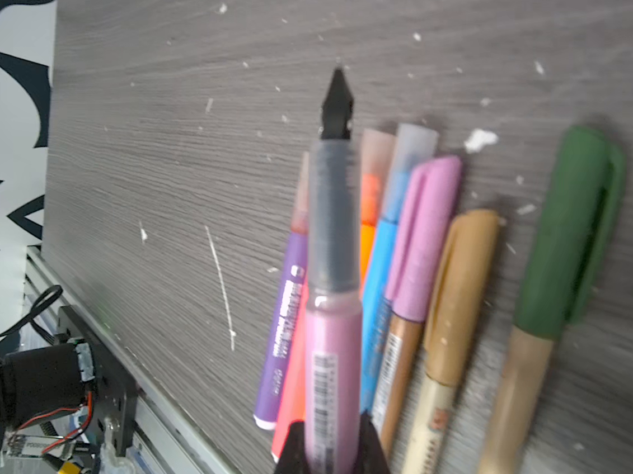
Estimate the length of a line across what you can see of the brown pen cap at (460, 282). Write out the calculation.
True size ≈ 5.8 cm
Edges: (435, 380), (479, 209)
Size in pixels = √((479 - 435)² + (380 - 209)²) = 177 px
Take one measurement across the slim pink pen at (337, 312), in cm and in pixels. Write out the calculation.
True size ≈ 1.0 cm
Edges: (305, 312), (361, 312)
Size in pixels = 361 - 305 = 56 px
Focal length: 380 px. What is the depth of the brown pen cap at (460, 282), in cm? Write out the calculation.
Distance = focal length × true size / size in pixels = 380 × 5.8 / 177 = 12.5 cm
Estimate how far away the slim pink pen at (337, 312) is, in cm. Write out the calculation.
Distance = focal length × true size / size in pixels = 380 × 1.0 / 56 = 6.8 cm
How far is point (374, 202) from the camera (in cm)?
15.2
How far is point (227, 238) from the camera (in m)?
0.24
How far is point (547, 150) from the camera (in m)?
0.12
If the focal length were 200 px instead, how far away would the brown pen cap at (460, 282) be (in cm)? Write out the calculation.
Distance = focal length × true size / size in pixels = 200 × 5.8 / 177 = 6.6 cm
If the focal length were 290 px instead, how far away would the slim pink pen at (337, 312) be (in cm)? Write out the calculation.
Distance = focal length × true size / size in pixels = 290 × 1.0 / 56 = 5.2 cm
